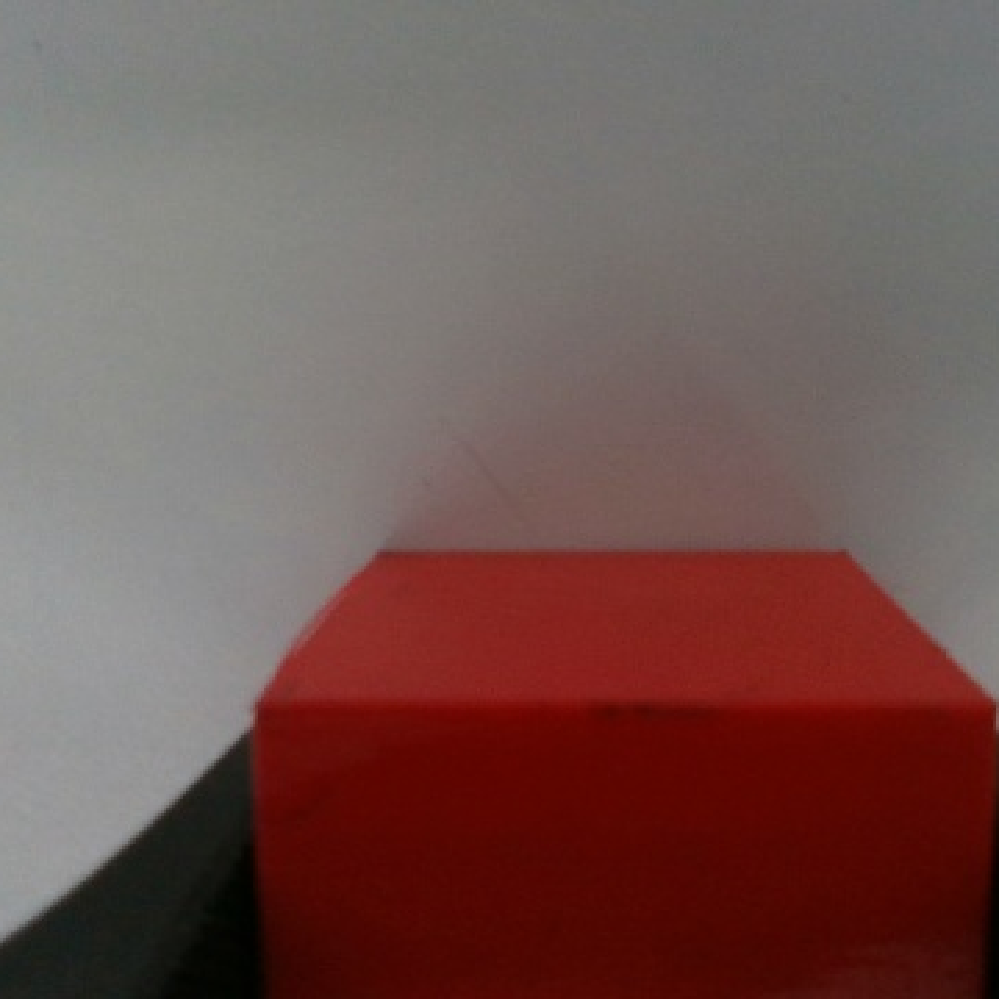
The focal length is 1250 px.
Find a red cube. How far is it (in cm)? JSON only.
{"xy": [628, 761], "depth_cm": 8.4}
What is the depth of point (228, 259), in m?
0.119
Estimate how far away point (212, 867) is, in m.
0.091
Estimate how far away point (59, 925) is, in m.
0.084
